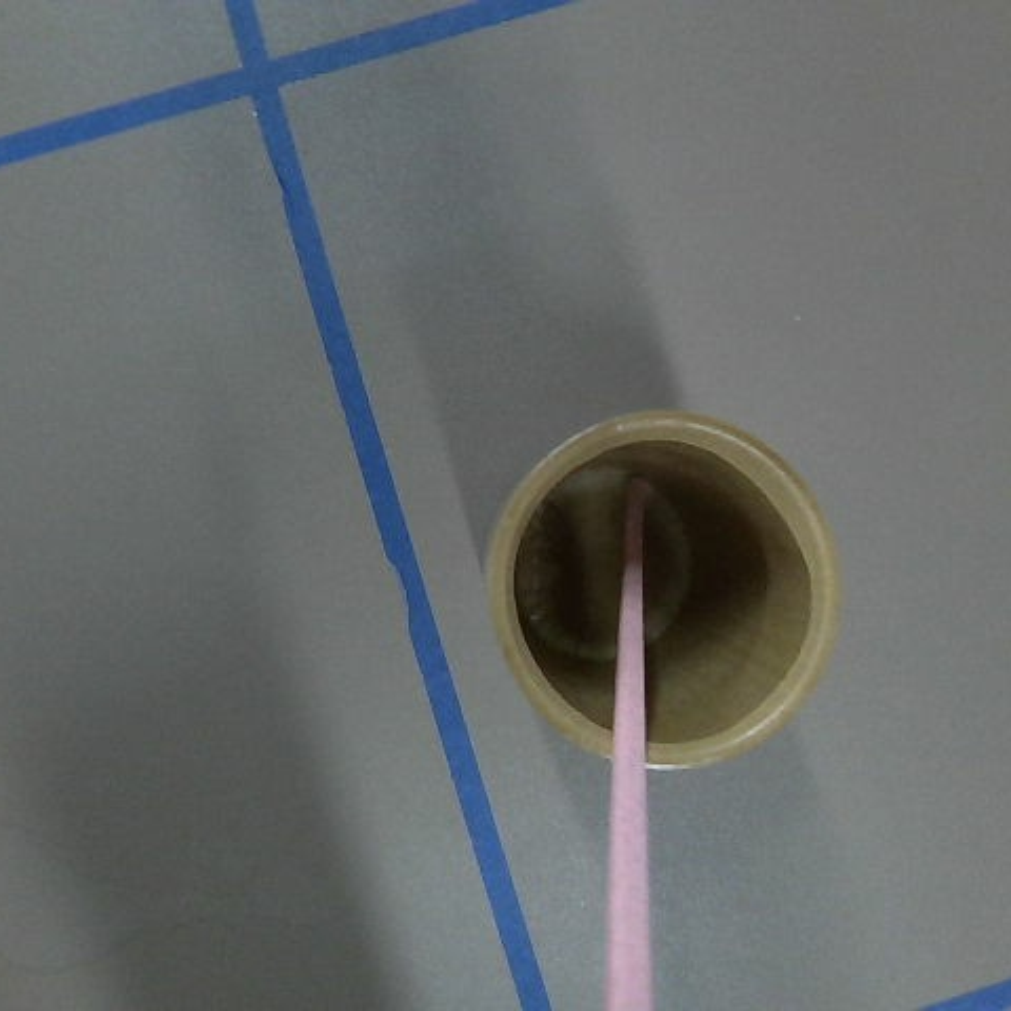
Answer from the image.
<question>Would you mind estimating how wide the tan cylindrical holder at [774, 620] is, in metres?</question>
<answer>Around 0.080 m.</answer>
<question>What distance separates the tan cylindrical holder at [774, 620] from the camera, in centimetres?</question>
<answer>Around 25.4 cm.</answer>
